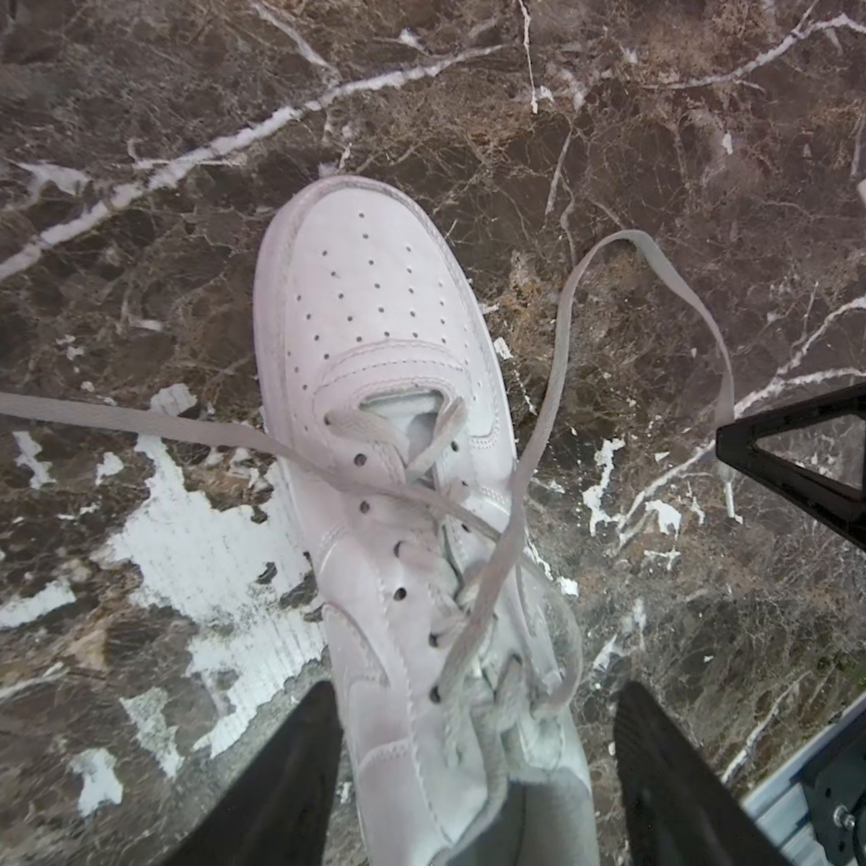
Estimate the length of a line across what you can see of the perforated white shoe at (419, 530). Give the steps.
Real span ≈ 6.9 cm
Edge pixels: (311, 556), (513, 508)
Span in the image = √((513 - 311)² + (556 - 508)²) = 208 px
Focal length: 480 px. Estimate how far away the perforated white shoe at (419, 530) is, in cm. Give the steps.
Depth = focal length · real span / span in the image = 480 · 6.9 / 208 = 15.9 cm
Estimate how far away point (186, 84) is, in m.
0.19
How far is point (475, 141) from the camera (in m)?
0.23
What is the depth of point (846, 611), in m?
0.34
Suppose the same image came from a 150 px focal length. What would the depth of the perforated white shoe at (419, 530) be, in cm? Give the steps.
Depth = focal length · real span / span in the image = 150 · 6.9 / 208 = 5.0 cm
